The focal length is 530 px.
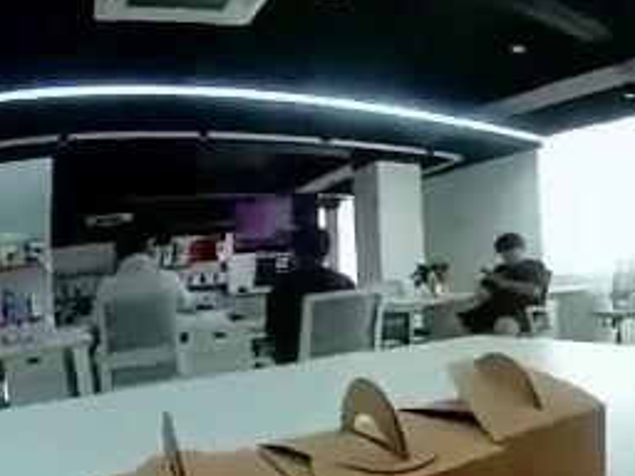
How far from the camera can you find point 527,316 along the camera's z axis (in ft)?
11.327

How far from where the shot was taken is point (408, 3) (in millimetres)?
3065

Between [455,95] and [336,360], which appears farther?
[455,95]

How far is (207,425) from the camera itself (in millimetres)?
665

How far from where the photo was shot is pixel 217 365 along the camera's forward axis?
9.860 ft

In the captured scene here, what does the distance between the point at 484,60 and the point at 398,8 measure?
42.60 inches

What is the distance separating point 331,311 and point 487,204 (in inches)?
145.70

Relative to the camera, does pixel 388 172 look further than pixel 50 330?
Yes

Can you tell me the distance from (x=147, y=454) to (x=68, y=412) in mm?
376

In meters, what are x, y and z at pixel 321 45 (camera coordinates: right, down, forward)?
(-0.043, -1.362, 3.577)

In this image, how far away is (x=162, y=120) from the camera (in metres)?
4.615

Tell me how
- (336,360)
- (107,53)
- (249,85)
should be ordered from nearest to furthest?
(336,360), (107,53), (249,85)

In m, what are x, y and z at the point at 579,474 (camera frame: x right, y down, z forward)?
(0.150, 0.139, 0.257)

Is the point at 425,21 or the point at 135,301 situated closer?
the point at 135,301

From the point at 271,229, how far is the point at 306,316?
3.792 feet

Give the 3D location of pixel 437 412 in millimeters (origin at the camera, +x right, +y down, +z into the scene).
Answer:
(70, 104, 293)

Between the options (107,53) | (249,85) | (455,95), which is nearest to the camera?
(107,53)

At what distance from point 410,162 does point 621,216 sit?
245.8cm

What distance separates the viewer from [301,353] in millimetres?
2274

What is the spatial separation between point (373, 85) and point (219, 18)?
1883mm

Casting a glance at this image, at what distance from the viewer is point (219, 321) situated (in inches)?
123.23

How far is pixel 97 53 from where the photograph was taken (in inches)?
124.30

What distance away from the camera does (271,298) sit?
2.488m
